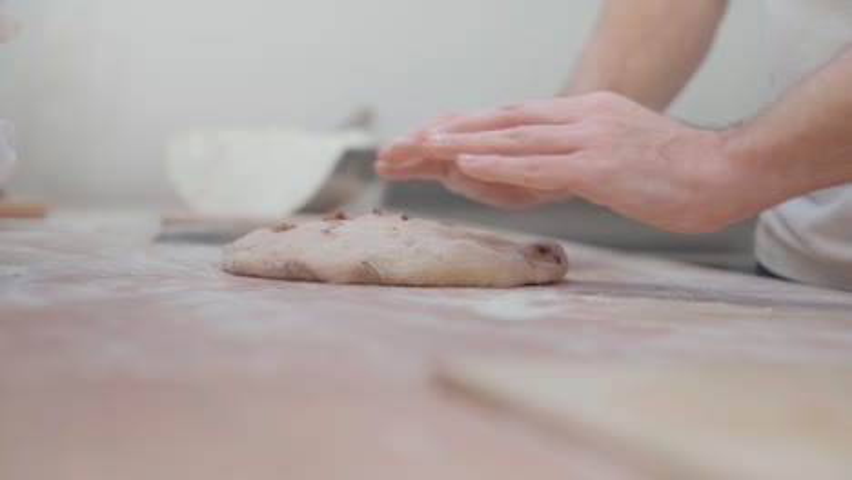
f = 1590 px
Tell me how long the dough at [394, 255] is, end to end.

Roughly 180 mm

